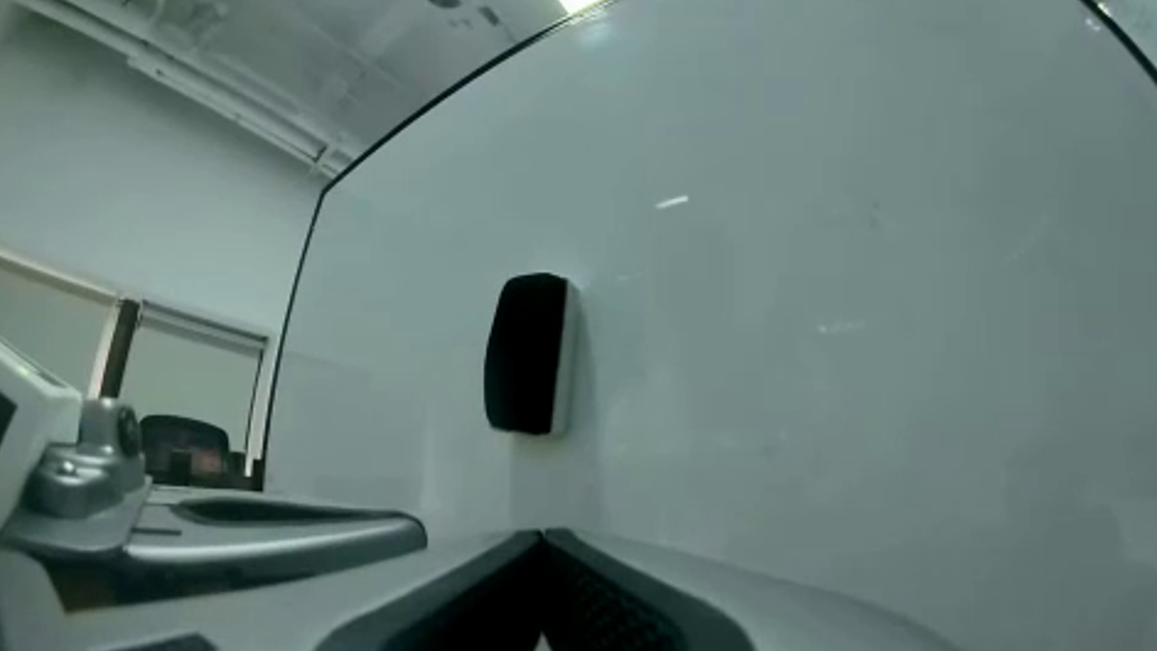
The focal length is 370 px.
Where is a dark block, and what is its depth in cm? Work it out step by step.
Location: (524, 354)
Opposite edges: (520, 432), (540, 274)
Span in the image = √((540 - 520)² + (432 - 274)²) = 159 px
Real span ≈ 10.9 cm
Distance from the camera = focal length × real span / span in the image = 370 × 10.9 / 159 = 25.4 cm
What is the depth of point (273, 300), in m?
1.914
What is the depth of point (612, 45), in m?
0.333
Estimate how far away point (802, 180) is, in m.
0.198
